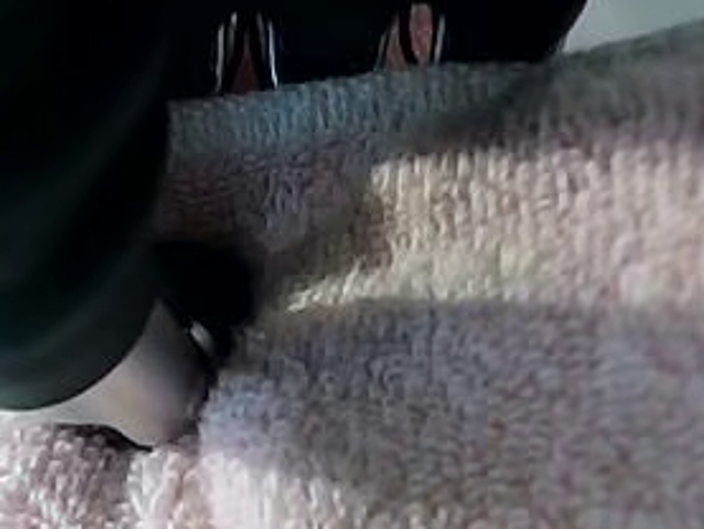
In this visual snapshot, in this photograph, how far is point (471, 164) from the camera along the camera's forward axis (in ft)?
0.33

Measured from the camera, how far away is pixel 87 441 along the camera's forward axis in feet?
0.29

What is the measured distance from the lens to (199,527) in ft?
0.27

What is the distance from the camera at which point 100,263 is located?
0.07 metres

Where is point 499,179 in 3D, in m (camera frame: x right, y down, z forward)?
(0.016, -0.009, 0.097)

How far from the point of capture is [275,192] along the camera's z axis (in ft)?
0.35

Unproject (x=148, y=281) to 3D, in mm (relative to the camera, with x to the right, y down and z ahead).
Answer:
(-21, 2, 83)

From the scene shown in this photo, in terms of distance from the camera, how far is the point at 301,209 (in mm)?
106

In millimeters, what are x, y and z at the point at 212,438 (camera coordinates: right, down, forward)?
(-16, 19, 87)

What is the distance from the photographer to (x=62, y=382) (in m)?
0.08

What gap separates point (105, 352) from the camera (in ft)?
0.27

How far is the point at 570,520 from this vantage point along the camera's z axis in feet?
0.31

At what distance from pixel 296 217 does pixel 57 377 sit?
1.51 inches
